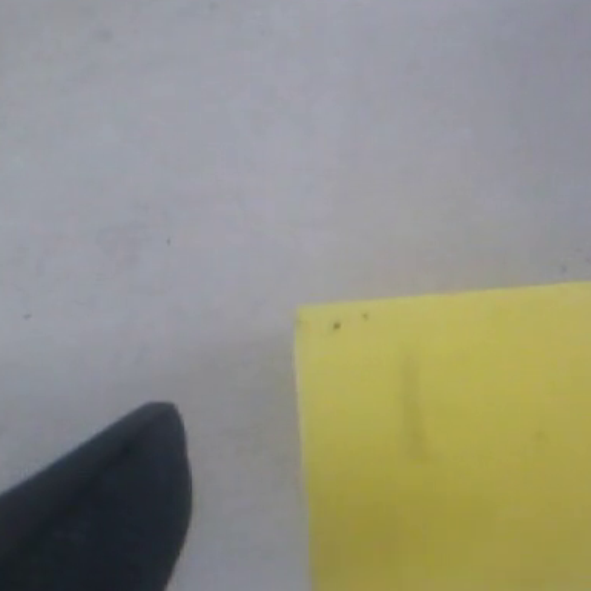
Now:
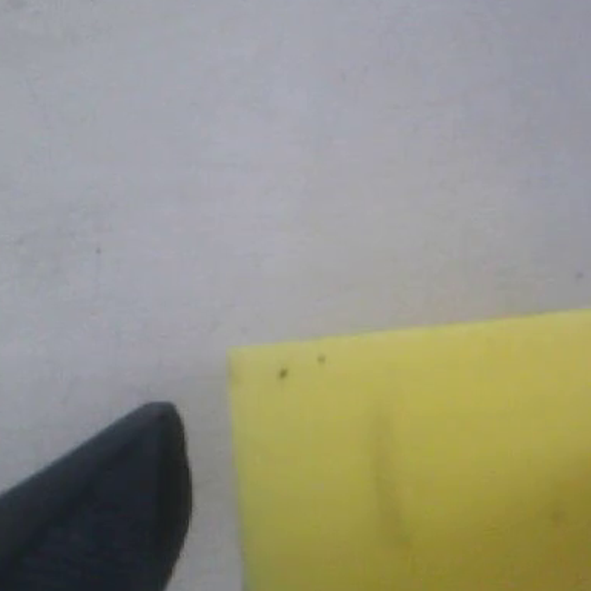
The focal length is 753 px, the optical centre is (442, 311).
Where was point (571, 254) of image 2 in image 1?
[558, 251]
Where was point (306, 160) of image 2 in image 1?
[339, 169]
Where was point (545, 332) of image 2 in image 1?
[536, 299]
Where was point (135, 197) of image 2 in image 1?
[198, 196]
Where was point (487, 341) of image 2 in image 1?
[492, 305]
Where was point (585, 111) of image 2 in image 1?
[571, 133]
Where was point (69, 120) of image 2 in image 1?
[145, 132]
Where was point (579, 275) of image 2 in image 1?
[564, 269]
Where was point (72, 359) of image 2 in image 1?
[144, 329]
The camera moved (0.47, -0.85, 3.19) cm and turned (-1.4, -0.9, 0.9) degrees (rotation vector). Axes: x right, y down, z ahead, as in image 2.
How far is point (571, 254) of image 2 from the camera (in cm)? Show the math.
In image 1: (558, 251)
Lens distortion: small
Without the rotation = (558, 251) rotated by (1.4, 0.9, -0.9) degrees = (569, 230)
Shift in y = 230 − 254 = -24 px
Pixels from centre = 230 − 311 = -81 px
Depth = (focal length × move down − pixels from centre × move ahead) / shift = (753 × (-0.85) − (-81) × 3.19) / (-24) = (-640.05 − (-258.39)) / (-24) = -381.66 / (-24) = 15.9 cm
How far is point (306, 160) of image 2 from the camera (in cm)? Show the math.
In image 1: (339, 169)
Lens distortion: small
Without the rotation = (339, 169) rotated by (1.4, 0.9, -0.9) degrees = (348, 152)
Shift in x = 348 − 306 = 42 px
Pixels from centre = 348 − 442 = -94 px
Depth = (focal length × move right − pixels from centre × move ahead) / shift = (753 × 0.47 − (-94) × 3.19) / 42 = (353.91 − (-299.86)) / 42 = 653.77 / 42 = 15.6 cm
